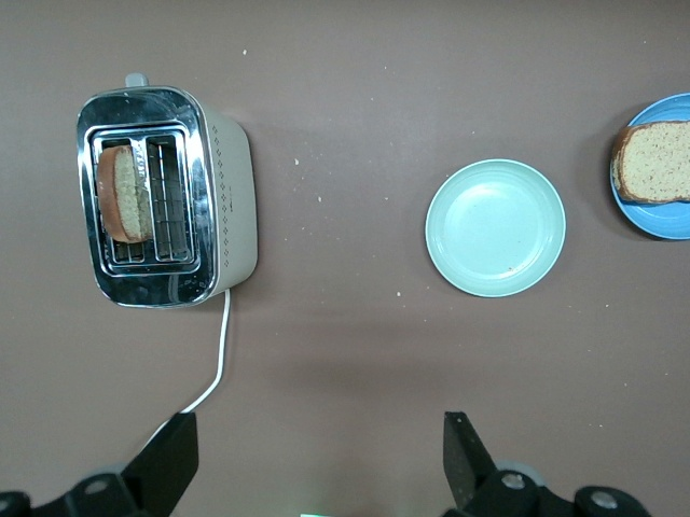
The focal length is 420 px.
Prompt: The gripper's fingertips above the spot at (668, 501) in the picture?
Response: yes

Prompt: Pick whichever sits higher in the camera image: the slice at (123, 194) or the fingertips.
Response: the slice at (123, 194)

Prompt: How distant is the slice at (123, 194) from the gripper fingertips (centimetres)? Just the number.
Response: 37.2

